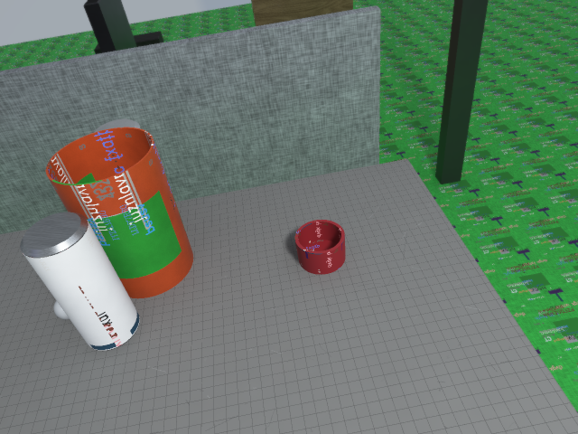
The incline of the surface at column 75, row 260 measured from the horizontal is 90 degrees.
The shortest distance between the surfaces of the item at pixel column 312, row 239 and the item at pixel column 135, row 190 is 12 cm.
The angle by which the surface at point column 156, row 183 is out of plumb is 0 degrees.
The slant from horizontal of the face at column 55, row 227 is 0 degrees.
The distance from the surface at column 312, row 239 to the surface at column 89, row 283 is 23 cm.
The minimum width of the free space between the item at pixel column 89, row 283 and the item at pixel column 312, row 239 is 17 cm.
